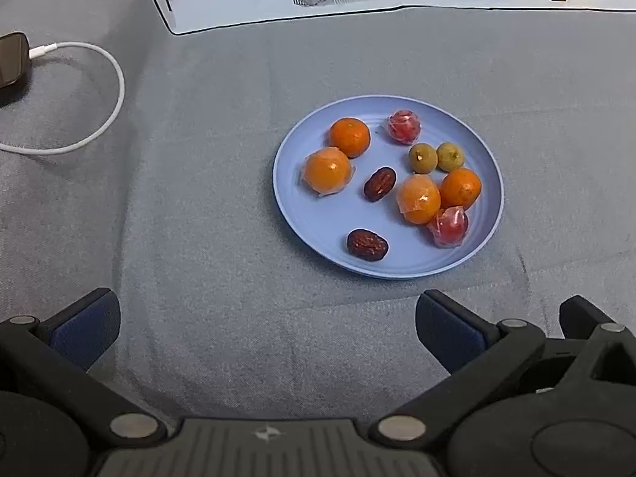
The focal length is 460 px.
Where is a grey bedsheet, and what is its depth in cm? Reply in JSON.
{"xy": [626, 132], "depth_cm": 39.7}
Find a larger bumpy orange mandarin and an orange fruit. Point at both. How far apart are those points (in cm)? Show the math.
Larger bumpy orange mandarin: pixel (326, 170), depth ~ 37.2 cm
Orange fruit: pixel (350, 135), depth ~ 40.0 cm
Offset in the image plane ~ 4.1 cm
Depth offset = 40.0 - 37.2 = 2.8 cm
Total distance = sqrt(offset in the image plane**2 + depth offset**2) = sqrt(4.1**2 + 2.8**2) = 5.0 cm
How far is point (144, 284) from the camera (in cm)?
35.2
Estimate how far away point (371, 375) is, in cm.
29.3
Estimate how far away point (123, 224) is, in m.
0.371
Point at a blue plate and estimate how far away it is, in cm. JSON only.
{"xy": [323, 223], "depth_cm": 37.0}
